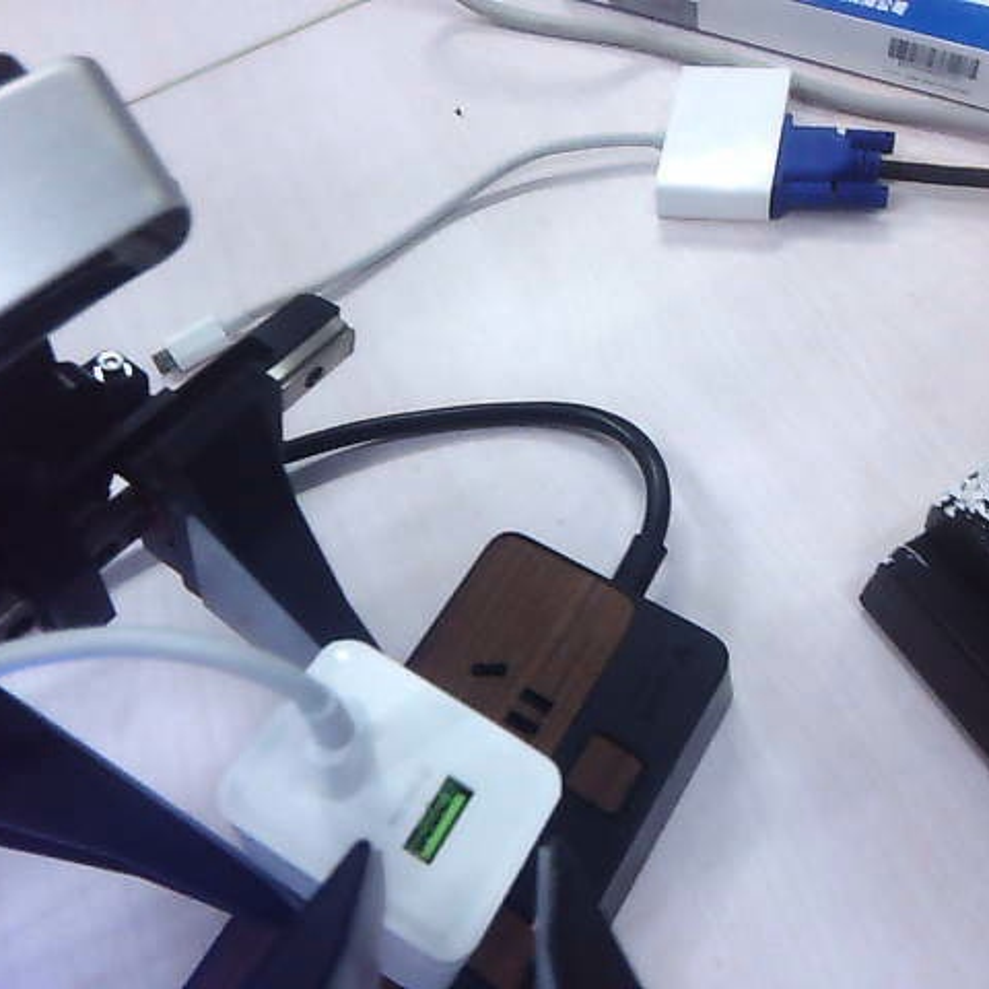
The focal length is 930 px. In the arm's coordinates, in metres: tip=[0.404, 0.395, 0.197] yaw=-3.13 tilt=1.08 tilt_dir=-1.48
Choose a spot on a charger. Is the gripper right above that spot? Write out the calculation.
Charger: at (394, 827)
Going straight down, the gripper lands at: (602, 967)
Gap right in the picture ≈ -0.025 m
Gap up in the picture ≈ 0.013 m
Picture right, in the arm's axes = (cos(yaw), sin(yaw)) = (cos(-3.13), sin(-3.13)) = (-1.000, -0.012)
Picture up, in the arm's axes = (-sin(yaw), cos(yaw)) = (0.012, -1.000)
Move = gap right * picture right + gap up * picture up = -0.025 * (-1.000, -0.012) + 0.013 * (0.012, -1.000) = (0.025, -0.013) m
Target = tip + move = (0.404, 0.395) + (0.025, -0.013) = (0.429, 0.382) m
Length of the move = sqrt(0.025^2 + (-0.013)^2) = 0.028 m
Lined up (within 0.02 m)? 0.028 >= 0.02, so no
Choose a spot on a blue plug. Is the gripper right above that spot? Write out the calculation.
Blue plug: at (823, 167)
Going straight down, the gripper lands at: (602, 967)
Gap right in the picture ≈ 0.078 m
Gap up in the picture ≈ 0.238 m
Picture right, in the arm's axes = (cos(yaw), sin(yaw)) = (cos(-3.13), sin(-3.13)) = (-1.000, -0.012)
Picture up, in the arm's axes = (-sin(yaw), cos(yaw)) = (0.012, -1.000)
Move = gap right * picture right + gap up * picture up = 0.078 * (-1.000, -0.012) + 0.238 * (0.012, -1.000) = (-0.075, -0.239) m
Target = tip + move = (0.404, 0.395) + (-0.075, -0.239) = (0.329, 0.156) m
Length of the move = sqrt((-0.075)^2 + (-0.239)^2) = 0.250 m
Lined up (within 0.02 m)? 0.250 >= 0.02, so no
